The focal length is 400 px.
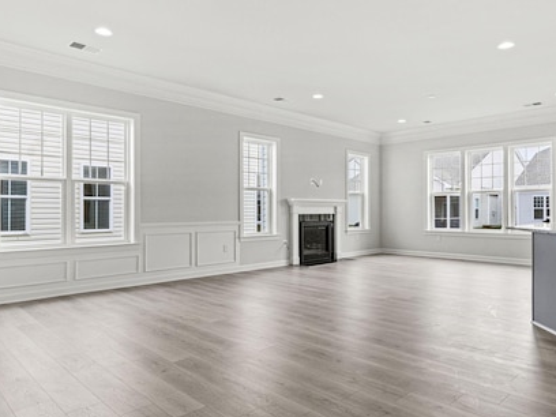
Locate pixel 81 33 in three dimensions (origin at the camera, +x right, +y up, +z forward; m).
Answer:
(-2.05, 1.84, 4.47)

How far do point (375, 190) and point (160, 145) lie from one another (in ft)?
17.8

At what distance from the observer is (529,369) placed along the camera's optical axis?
8.38 ft

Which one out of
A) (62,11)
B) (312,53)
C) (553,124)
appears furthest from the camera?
(553,124)

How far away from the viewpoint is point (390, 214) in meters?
9.59

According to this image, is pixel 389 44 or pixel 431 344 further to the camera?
pixel 389 44

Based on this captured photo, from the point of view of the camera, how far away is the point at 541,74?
523 centimetres

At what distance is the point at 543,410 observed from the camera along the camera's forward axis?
79.3 inches

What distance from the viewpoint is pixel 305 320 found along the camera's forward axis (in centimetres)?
388

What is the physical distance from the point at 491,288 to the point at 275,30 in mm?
4250

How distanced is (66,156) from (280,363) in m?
4.13

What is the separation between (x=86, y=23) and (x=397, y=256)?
23.6ft

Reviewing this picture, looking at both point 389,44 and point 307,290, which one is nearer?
point 389,44

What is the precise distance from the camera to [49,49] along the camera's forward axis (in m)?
4.95

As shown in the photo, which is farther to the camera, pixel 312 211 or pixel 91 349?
pixel 312 211

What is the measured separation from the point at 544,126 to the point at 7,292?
8.70 metres

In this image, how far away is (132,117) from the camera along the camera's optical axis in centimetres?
591

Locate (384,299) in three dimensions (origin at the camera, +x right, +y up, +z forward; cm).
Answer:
(130, -109, 474)

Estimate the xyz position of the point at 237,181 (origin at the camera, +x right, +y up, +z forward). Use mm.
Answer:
(-659, 451, 7030)

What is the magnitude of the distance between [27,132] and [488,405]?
18.1ft

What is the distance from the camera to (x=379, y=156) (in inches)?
386

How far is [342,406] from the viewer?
2157 millimetres

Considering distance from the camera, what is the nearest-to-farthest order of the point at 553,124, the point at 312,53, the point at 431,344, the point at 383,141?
the point at 431,344
the point at 312,53
the point at 553,124
the point at 383,141
